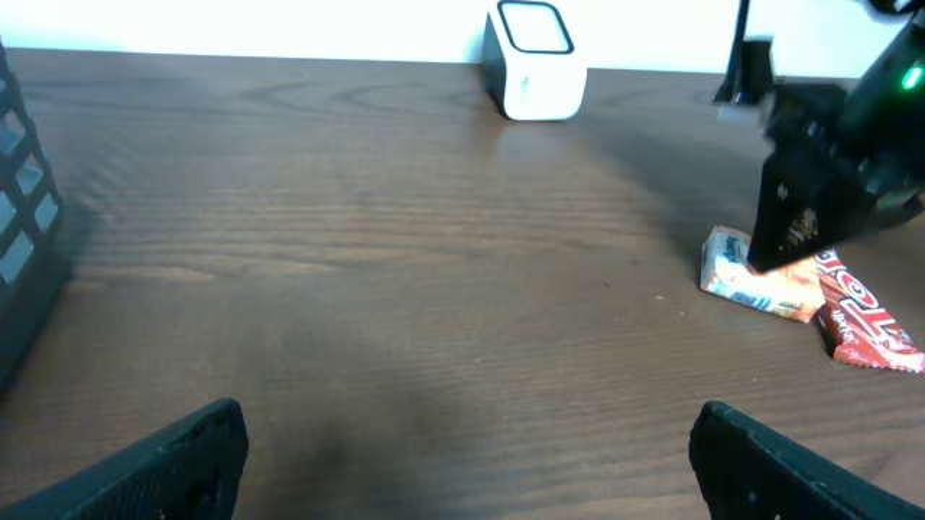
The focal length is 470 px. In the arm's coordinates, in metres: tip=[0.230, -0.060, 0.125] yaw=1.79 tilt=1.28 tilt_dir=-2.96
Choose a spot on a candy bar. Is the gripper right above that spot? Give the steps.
Candy bar: pixel (869, 340)
Spot straight below the gripper: below the image
Error right in the image: about 0.284 m
Error up in the image: about 0.144 m
Image right, in the arm's axes = (cos(yaw), sin(yaw)) = (cos(1.79), sin(1.79)) = (-0.217, 0.976)
Image up, in the arm's axes = (-sin(yaw), cos(yaw)) = (-0.976, -0.217)
Move = error right * image right + error up * image up = 0.284 * (-0.217, 0.976) + 0.144 * (-0.976, -0.217) = (-0.202, 0.246) m
New position = tip + move = (0.230, -0.060) + (-0.202, 0.246) = (0.028, 0.186) m
Distance to move = sqrt((-0.202)^2 + 0.246^2) = 0.318 m
Lined up (within 0.02 m)? 0.318 >= 0.02, so no
